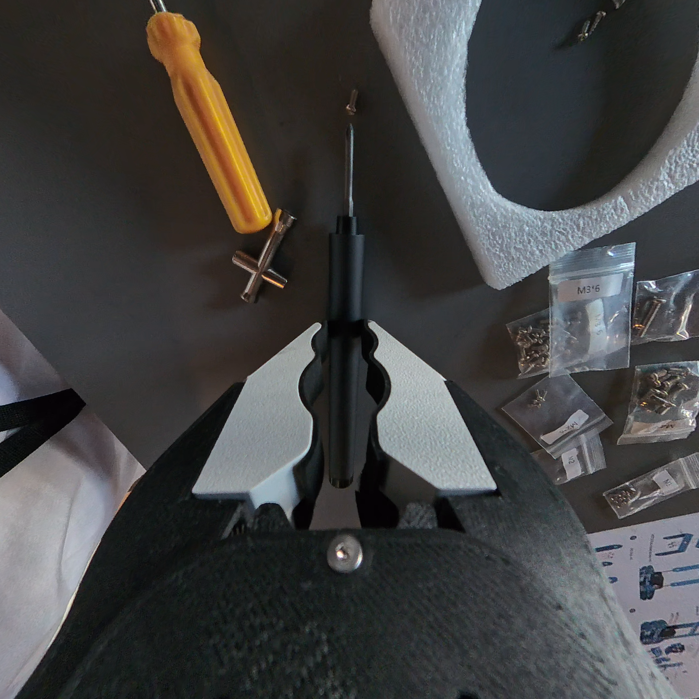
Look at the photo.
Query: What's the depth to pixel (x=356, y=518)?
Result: 8.9 in.
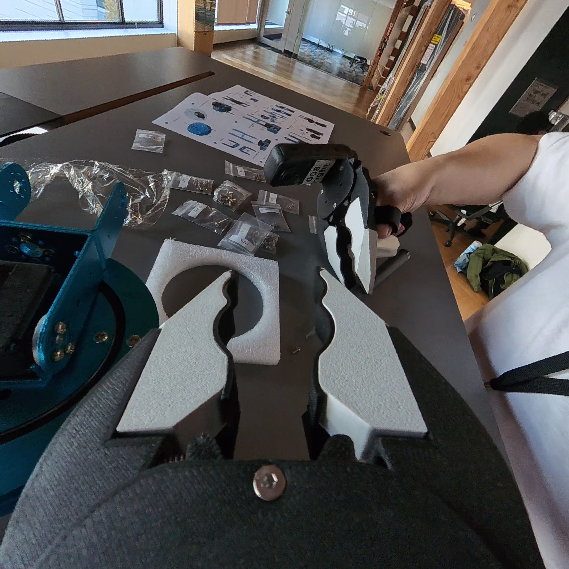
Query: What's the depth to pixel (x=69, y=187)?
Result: 11.4 in.
